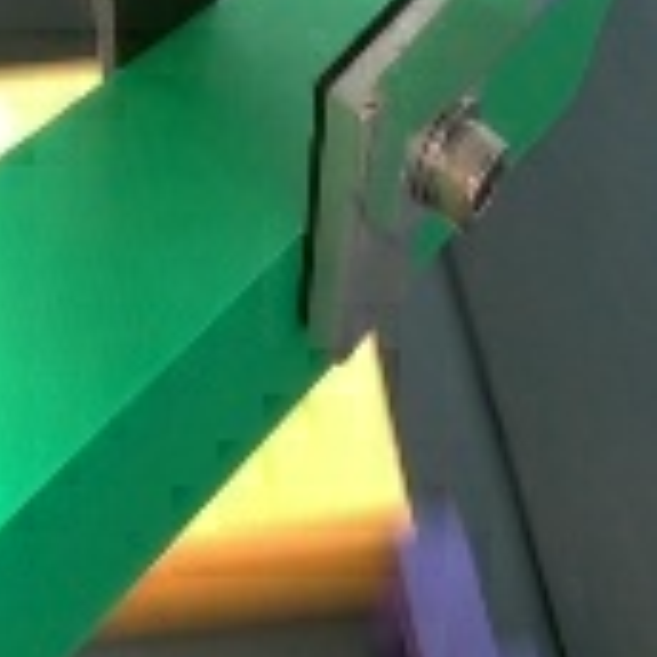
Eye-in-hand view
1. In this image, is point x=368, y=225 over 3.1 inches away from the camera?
Yes.
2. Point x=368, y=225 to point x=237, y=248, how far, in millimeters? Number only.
19
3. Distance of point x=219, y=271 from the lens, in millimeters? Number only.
128
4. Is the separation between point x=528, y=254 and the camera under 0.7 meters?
Yes.
